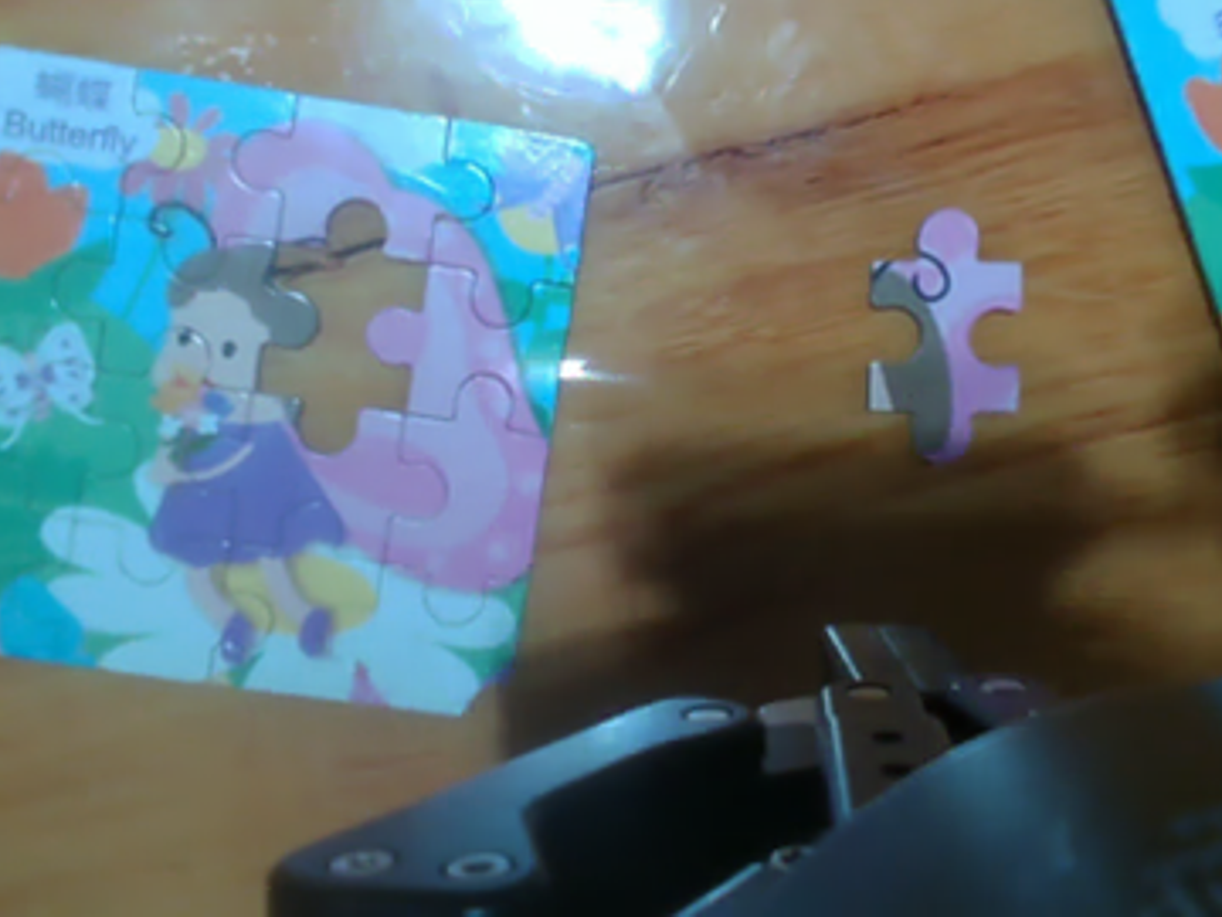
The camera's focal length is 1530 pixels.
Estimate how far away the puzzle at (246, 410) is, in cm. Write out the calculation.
Real size ≈ 12.0 cm
Endpoints: (208, 681), (291, 96)
Size in pixels = sqrt((291 - 208)^2 + (681 - 96)^2) = 591 px
Distance from the camera = focal length * real size / size in pixels = 1530 * 12.0 / 591 = 31.1 cm
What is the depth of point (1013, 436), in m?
0.317
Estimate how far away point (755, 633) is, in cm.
31.8
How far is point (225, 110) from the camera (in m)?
0.307
